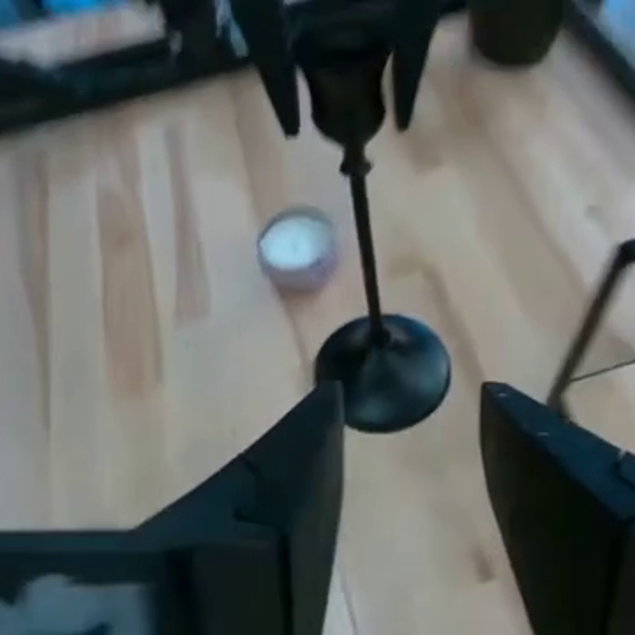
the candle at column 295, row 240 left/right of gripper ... Left.
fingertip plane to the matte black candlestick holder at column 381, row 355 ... 5.5 inches.
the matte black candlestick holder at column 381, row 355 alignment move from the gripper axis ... Left by 0.2 inches; down by 2.1 inches.
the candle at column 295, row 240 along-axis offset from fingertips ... 13.0 inches.
